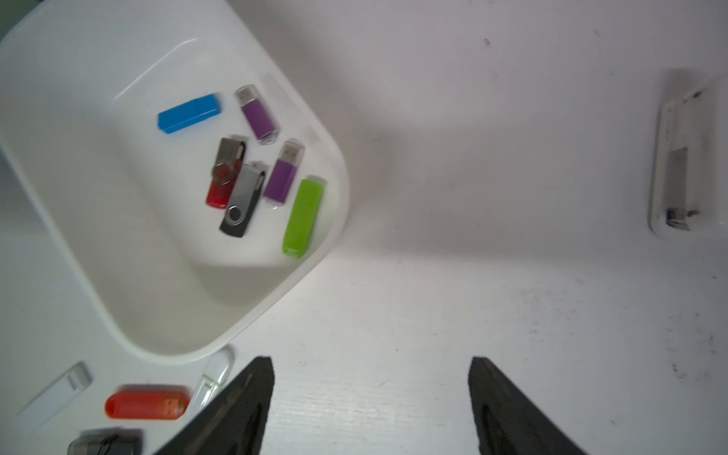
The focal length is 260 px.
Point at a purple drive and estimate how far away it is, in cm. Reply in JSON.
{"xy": [292, 152], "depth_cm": 21.2}
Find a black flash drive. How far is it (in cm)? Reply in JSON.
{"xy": [248, 184], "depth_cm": 20.6}
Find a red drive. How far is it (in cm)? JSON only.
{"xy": [228, 162], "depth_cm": 20.6}
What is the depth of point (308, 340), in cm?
20.1
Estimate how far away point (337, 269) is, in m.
0.205
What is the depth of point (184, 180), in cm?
21.8
